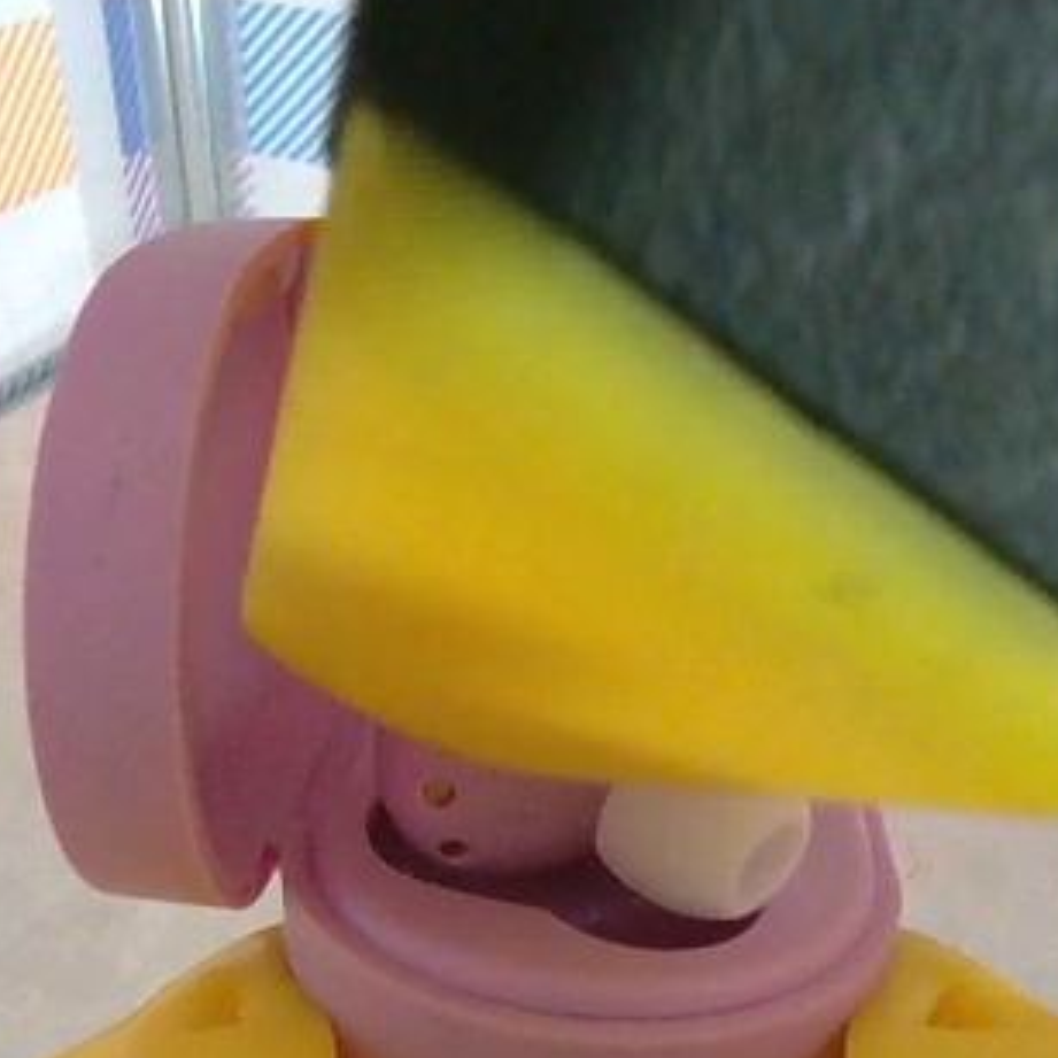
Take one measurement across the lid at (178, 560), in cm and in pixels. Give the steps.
Real size ≈ 3.7 cm
Opposite edges: (143, 245), (216, 900)
Size in pixels = √((216 − 143)² + (900 − 245)²) = 659 px
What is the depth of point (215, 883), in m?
0.07
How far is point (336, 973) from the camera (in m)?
0.07
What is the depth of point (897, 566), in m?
0.04
